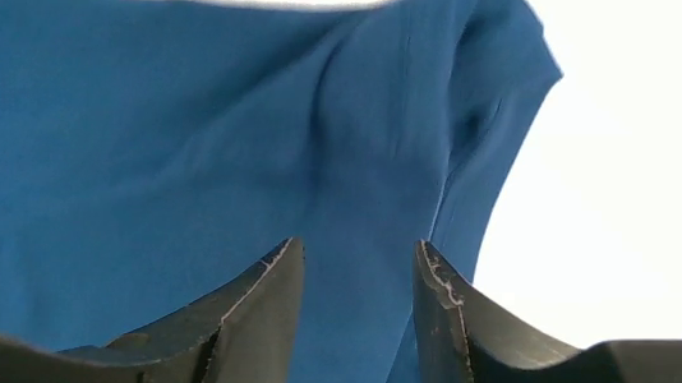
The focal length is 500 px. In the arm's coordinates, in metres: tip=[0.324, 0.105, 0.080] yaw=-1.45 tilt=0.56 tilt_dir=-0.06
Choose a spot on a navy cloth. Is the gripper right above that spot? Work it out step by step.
Navy cloth: at (156, 138)
Going straight down, the gripper lands at: (346, 196)
Gap right in the image ~ -0.071 m
Gap up in the image ~ 0.023 m
Image right, in the arm's axes = (cos(yaw), sin(yaw)) = (cos(-1.45), sin(-1.45)) = (0.121, -0.993)
Image up, in the arm's axes = (-sin(yaw), cos(yaw)) = (0.993, 0.121)
Move = gap right * image right + gap up * image up = -0.071 * (0.121, -0.993) + 0.023 * (0.993, 0.121) = (0.014, 0.073) m
Goal = tip + move = (0.324, 0.105) + (0.014, 0.073) = (0.338, 0.178) m
Length of the move = sqrt(0.014**2 + 0.073**2) = 0.074 m
Lined up (within 0.02 m)? 0.074 >= 0.02, so no
